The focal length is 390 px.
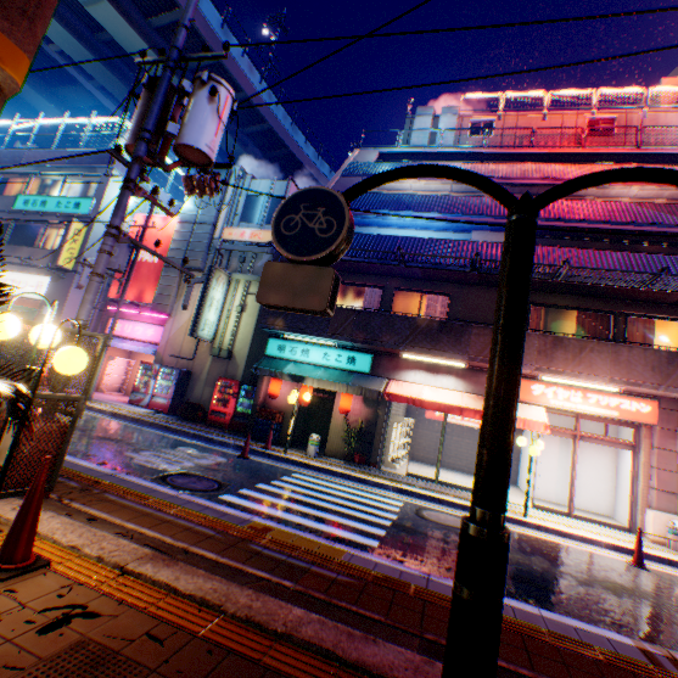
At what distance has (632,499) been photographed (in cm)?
1218

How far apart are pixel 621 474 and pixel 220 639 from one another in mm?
15951

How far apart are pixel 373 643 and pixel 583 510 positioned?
15.1m

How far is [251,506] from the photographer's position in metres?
7.53

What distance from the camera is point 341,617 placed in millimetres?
3593

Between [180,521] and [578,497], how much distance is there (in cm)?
1499

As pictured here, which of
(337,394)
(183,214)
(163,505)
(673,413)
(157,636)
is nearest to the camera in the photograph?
(157,636)

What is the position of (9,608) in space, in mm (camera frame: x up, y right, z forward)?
(-1859, -2290, 2809)

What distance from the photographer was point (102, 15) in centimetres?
2437

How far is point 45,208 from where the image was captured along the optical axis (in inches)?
840

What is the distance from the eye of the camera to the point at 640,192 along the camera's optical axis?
664 inches

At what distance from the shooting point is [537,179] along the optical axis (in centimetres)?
1759

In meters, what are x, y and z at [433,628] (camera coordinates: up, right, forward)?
(-2.93, 0.97, 4.09)

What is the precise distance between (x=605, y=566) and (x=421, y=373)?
7.20 metres

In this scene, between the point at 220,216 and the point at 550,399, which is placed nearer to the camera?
the point at 550,399

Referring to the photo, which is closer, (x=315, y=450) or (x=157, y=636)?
(x=157, y=636)

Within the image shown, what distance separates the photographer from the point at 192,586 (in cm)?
346

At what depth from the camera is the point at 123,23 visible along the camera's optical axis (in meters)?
24.7

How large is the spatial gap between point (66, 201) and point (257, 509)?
2185 centimetres

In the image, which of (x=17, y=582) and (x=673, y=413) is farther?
(x=673, y=413)

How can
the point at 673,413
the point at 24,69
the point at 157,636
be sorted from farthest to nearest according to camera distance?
the point at 673,413
the point at 24,69
the point at 157,636

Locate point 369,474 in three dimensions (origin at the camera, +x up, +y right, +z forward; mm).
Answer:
(-4319, 986, 12770)

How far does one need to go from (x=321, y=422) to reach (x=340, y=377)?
4885 millimetres
